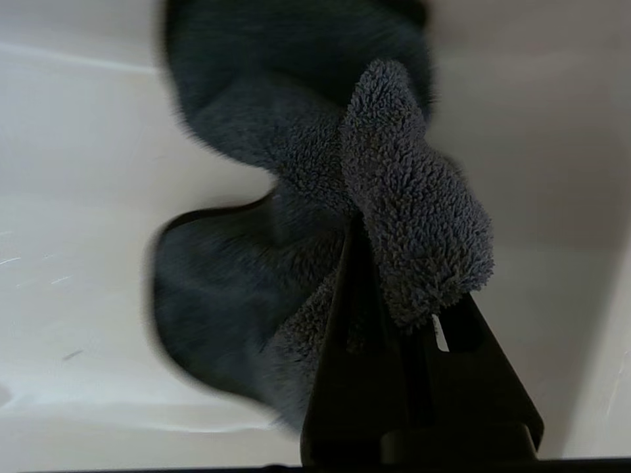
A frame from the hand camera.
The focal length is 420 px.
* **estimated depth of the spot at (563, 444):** 19.4 centimetres
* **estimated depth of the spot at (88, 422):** 24.4 centimetres
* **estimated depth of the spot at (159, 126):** 19.8 centimetres
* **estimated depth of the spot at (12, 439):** 24.8 centimetres
